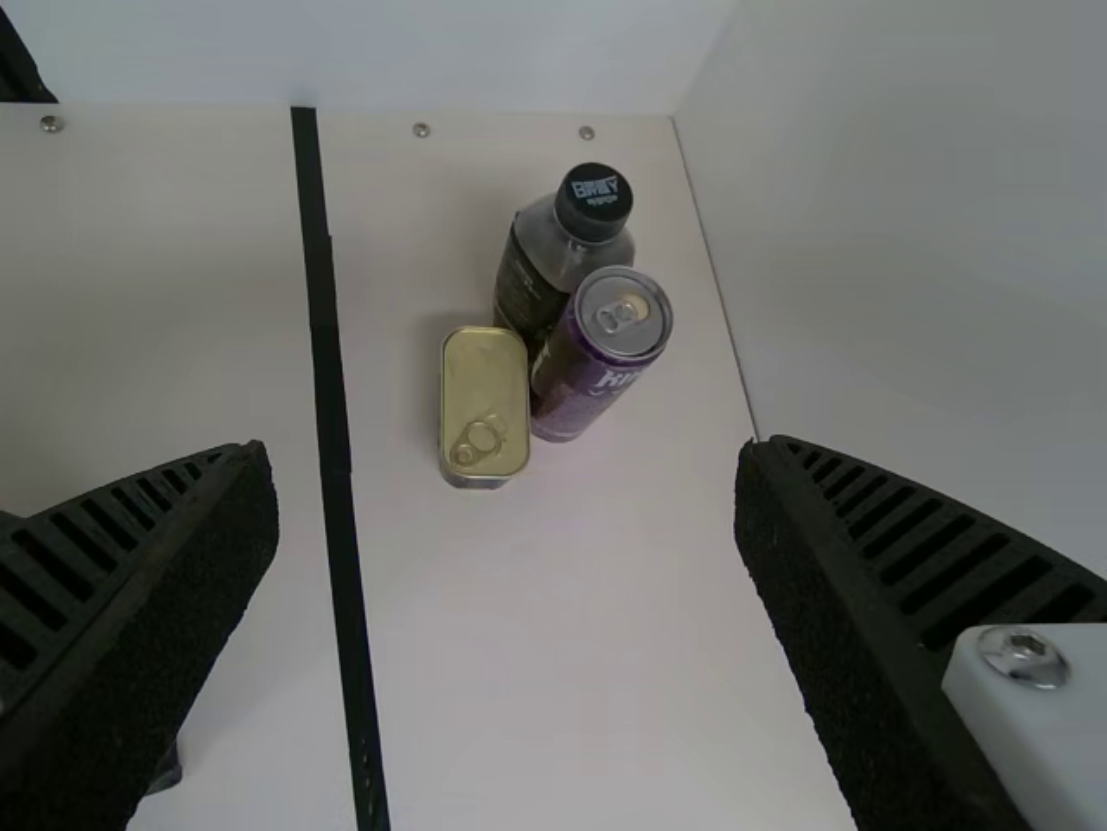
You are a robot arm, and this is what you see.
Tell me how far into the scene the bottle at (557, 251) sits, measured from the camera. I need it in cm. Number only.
38.1
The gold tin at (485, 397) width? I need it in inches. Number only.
2.2
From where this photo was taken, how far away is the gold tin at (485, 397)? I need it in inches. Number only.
17.1
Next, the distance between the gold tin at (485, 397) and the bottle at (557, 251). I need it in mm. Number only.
106
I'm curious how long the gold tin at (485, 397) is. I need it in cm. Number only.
10.3
